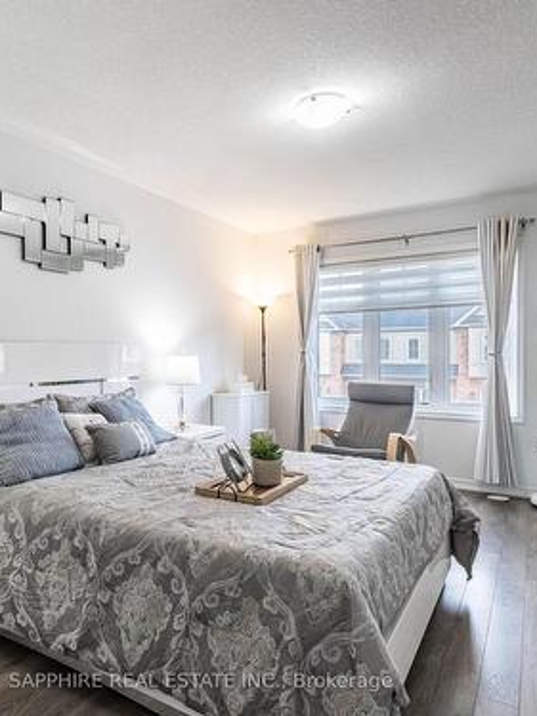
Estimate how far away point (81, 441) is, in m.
3.03
